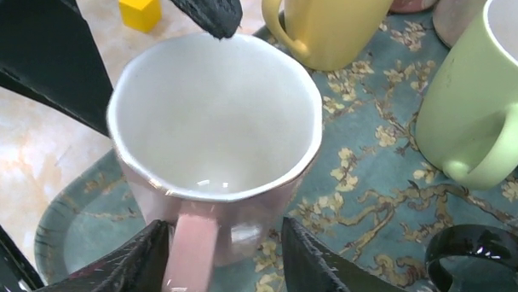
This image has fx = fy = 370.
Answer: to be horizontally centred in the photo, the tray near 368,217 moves left.
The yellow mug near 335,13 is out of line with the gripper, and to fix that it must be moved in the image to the left.
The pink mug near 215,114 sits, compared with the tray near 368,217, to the left in the photo.
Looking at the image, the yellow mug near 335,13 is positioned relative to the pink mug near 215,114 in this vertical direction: up.
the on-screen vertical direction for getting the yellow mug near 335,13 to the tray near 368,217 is down
